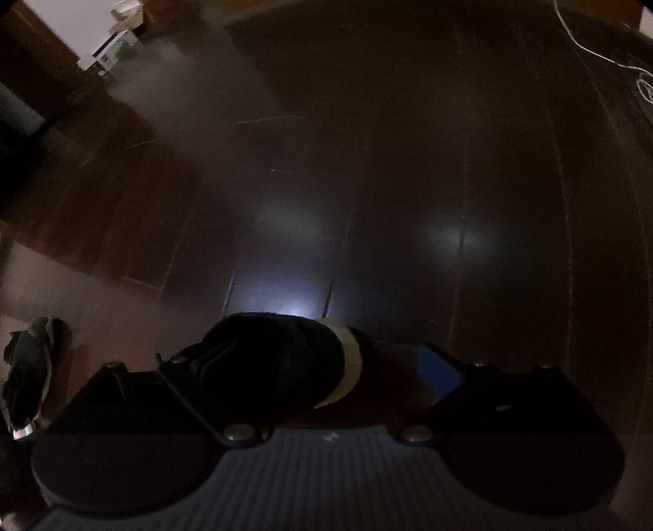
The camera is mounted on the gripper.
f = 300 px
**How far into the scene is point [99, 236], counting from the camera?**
47.1 cm

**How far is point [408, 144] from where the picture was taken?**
32.6 cm

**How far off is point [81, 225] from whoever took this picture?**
51.7 cm

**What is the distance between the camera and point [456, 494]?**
3.8 cm

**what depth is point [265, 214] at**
35.2 cm

